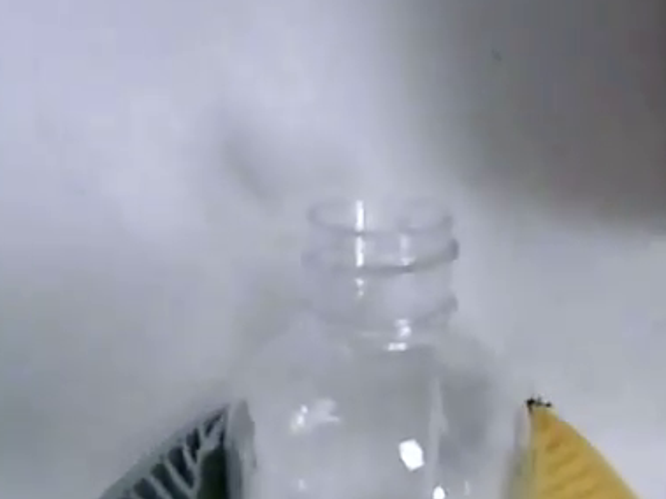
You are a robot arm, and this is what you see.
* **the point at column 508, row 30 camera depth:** 0.113 m.
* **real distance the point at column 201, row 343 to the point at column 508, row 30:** 0.066 m.
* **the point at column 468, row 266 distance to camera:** 0.123 m.
